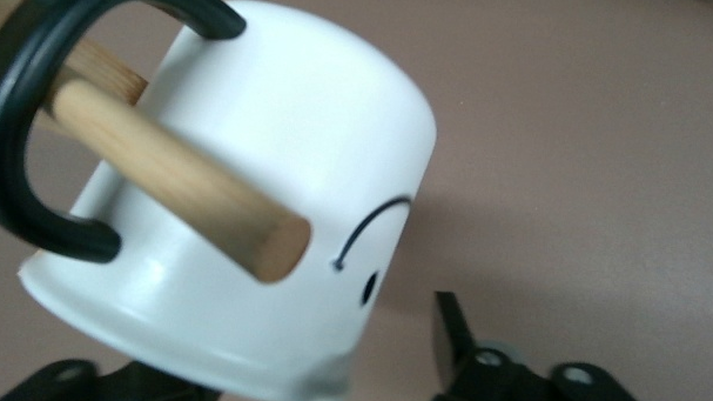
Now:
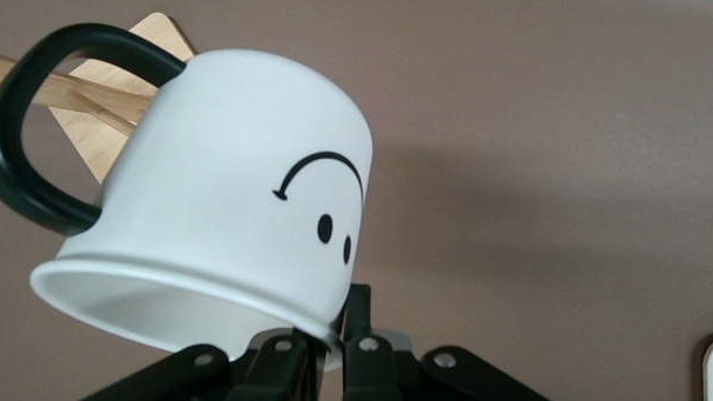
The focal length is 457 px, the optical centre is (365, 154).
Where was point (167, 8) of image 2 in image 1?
hidden
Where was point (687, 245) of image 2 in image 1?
out of view
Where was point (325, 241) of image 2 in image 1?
moved
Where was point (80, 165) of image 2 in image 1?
hidden
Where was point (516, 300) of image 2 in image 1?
out of view
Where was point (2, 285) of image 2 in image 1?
hidden
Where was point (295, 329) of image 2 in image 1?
on the gripper
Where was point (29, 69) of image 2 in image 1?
on the gripper
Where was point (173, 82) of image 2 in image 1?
moved
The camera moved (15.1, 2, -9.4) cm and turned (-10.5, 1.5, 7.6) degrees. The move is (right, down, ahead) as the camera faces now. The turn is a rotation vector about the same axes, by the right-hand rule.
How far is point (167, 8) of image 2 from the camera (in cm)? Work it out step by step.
Same point in image 1: hidden, so can't triangulate
Depth ≈ 49.2 cm
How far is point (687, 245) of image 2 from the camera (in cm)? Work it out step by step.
Same point in image 1: out of view, so can't triangulate
Depth ≈ 47.0 cm
